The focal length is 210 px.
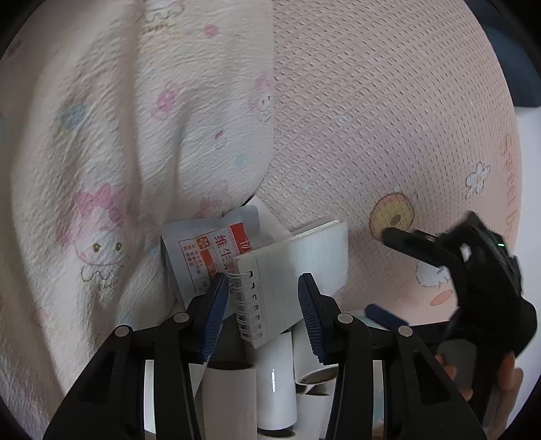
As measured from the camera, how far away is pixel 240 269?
115 millimetres

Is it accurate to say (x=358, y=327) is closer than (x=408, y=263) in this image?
Yes

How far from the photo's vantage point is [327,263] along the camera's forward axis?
17.4cm

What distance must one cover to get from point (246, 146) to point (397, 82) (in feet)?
0.487

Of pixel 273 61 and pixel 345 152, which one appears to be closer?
pixel 273 61

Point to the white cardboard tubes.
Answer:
[276,382]

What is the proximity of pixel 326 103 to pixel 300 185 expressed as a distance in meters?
0.079

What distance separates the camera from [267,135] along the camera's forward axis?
0.494 ft

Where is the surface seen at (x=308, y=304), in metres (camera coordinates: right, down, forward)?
(0.020, 0.038, 0.095)

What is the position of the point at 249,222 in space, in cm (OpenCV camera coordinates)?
(-1.3, -0.2, 15.0)

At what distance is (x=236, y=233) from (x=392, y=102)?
173mm

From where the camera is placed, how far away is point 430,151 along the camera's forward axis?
0.154 metres

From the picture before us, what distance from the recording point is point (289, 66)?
12.9cm

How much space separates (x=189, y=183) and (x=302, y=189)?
111 millimetres

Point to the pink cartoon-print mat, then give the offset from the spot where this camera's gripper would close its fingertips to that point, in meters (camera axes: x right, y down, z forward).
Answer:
[389,129], offset (0.110, -0.122, 0.020)

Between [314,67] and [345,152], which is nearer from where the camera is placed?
[314,67]

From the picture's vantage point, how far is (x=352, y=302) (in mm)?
276

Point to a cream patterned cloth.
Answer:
(118, 135)

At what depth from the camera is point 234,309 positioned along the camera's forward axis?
0.124 metres

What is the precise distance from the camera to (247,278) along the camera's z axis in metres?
0.118
